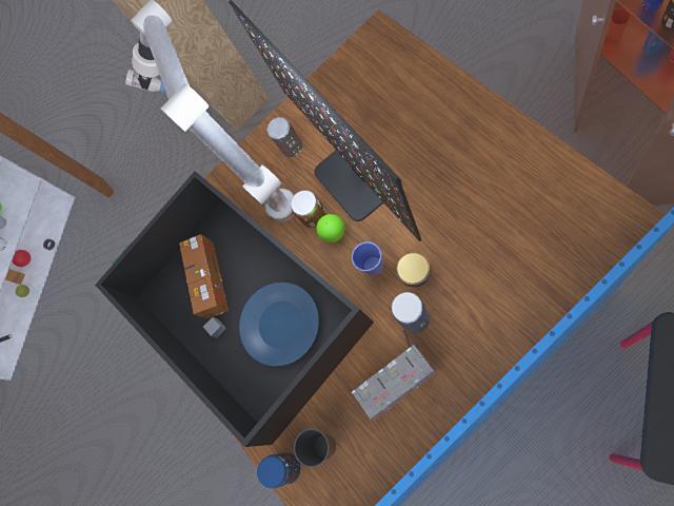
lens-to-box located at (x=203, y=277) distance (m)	1.50
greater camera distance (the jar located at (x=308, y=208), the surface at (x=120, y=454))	surface at (x=120, y=454)
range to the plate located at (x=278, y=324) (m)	1.48
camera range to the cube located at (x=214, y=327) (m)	1.49
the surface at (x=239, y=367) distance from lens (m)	1.48
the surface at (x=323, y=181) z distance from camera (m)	1.57
